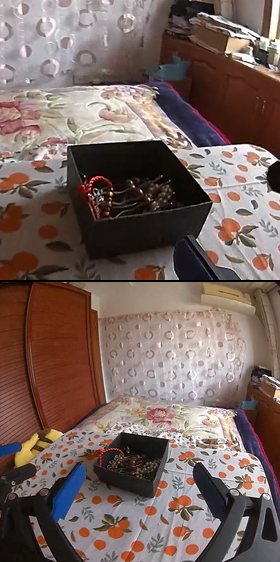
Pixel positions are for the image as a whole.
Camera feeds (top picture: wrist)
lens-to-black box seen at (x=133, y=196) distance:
0.3 m
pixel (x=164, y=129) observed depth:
1.2 m
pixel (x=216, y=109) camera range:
1.9 m
